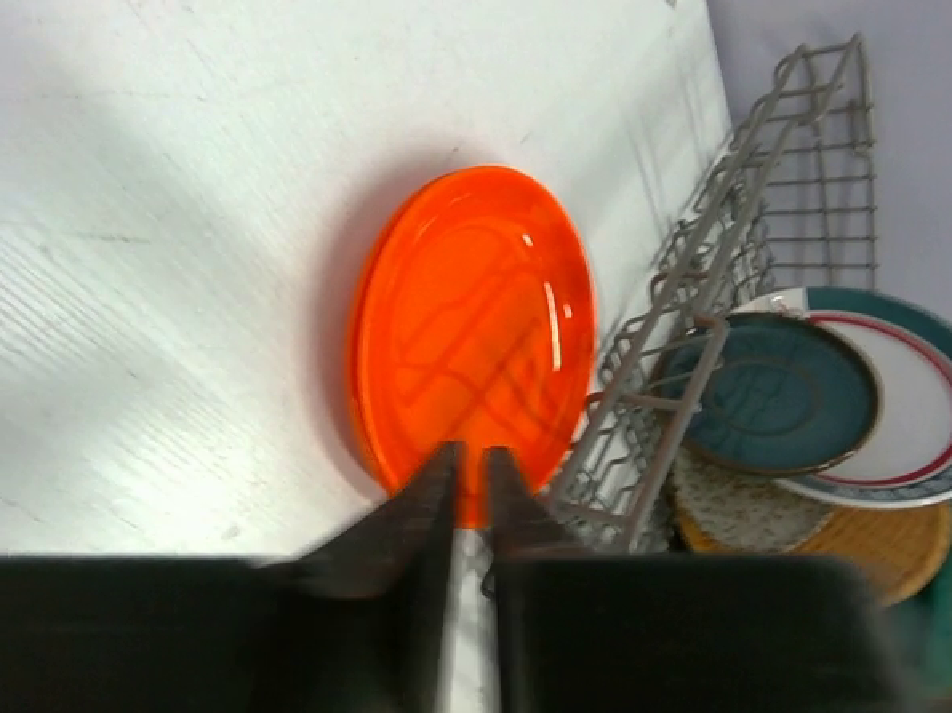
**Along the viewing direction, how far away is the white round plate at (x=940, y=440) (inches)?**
Roughly 16.0 inches

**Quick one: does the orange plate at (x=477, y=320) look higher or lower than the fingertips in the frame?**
Higher

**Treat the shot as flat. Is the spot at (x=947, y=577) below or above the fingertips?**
Below

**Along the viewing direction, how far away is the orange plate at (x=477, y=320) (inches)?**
Roughly 10.8 inches

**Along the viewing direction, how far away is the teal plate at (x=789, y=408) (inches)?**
Roughly 15.9 inches

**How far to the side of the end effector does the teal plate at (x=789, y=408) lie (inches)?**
Right 7.6 inches

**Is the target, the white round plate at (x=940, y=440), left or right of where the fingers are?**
Right

